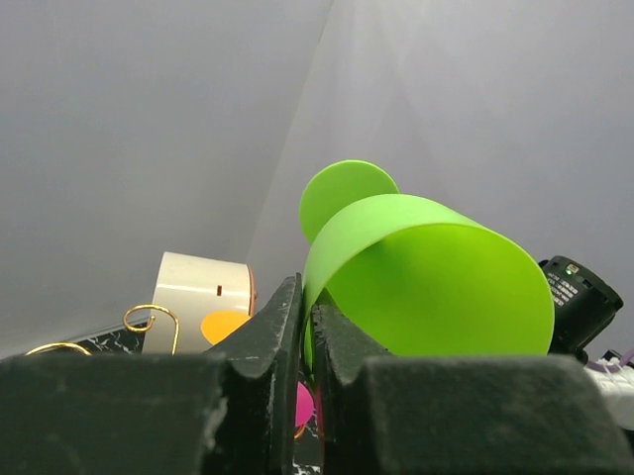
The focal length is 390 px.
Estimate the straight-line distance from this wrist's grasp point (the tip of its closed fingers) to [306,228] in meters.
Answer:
0.130

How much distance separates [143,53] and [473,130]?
0.604m

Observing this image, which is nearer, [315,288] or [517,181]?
[315,288]

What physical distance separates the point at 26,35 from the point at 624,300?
3.195 feet

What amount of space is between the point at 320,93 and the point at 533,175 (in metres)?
0.507

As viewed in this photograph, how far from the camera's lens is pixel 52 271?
72.1 centimetres

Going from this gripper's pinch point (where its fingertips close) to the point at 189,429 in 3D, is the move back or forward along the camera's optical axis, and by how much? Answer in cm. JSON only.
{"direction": "back", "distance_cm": 11.2}

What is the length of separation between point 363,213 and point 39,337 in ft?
2.781

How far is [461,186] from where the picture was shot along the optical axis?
74.3 cm

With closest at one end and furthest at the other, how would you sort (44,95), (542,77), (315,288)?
(315,288) → (44,95) → (542,77)

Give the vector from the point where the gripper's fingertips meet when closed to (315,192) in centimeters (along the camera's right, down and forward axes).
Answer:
(0.6, -5.2, 12.1)

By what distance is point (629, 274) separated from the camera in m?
0.593

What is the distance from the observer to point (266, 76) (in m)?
0.873

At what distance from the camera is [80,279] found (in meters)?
0.771

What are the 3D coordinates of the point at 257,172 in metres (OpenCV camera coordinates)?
(-0.136, -0.175, 1.005)

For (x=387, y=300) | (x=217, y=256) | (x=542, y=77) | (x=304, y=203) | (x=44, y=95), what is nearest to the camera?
(x=387, y=300)

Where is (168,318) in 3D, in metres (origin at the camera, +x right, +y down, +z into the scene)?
(-0.235, 0.130, 0.645)

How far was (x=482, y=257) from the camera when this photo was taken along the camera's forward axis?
149 millimetres

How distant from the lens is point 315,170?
37.75 inches

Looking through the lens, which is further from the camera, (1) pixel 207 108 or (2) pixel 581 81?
(1) pixel 207 108

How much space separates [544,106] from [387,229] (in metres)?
0.678

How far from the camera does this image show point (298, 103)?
97.7 cm

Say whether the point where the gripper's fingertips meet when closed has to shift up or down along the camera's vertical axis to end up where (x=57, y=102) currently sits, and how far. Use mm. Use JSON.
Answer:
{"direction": "up", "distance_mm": 236}

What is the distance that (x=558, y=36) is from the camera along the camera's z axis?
624 millimetres

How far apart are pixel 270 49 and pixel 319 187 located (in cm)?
69.6

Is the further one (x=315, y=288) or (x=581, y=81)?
(x=581, y=81)

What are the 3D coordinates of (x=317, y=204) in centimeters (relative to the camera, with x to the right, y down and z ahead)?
(0.5, -2.5, 27.2)
